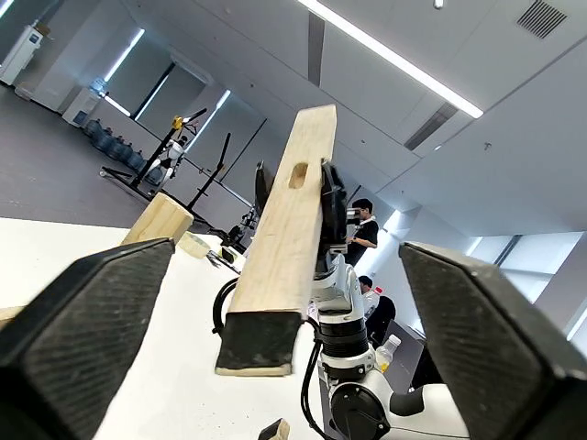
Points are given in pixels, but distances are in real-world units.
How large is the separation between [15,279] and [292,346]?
0.456 m

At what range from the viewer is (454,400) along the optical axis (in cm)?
6.5

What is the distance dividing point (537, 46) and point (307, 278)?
2094 millimetres

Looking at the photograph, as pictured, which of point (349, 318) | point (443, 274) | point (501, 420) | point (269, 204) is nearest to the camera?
point (501, 420)

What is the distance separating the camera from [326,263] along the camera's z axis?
27.1 cm

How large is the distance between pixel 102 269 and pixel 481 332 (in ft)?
0.271

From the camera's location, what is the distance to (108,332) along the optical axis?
65 mm

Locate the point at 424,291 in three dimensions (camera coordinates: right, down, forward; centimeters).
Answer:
(3.8, 1.6, 8.0)

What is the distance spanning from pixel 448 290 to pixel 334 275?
0.226 metres

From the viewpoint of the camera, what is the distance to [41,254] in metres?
0.457

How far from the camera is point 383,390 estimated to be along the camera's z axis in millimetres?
345

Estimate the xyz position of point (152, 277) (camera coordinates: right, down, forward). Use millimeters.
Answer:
(-44, 13, 86)

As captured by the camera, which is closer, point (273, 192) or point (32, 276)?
point (273, 192)

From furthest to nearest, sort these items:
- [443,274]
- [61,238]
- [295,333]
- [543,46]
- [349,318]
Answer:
[543,46] > [61,238] > [349,318] > [295,333] > [443,274]

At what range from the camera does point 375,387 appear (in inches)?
13.40

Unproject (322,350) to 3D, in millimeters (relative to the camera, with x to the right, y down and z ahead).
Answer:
(37, 155, 370)

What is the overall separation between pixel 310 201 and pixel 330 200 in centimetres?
1.5

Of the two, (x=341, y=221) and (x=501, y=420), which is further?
(x=341, y=221)

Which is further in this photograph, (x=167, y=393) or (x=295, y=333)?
(x=167, y=393)

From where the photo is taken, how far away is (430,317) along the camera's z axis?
7.6cm

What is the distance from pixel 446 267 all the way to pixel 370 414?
1.068ft

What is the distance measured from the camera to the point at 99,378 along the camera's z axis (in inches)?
2.42

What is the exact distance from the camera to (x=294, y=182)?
235 mm
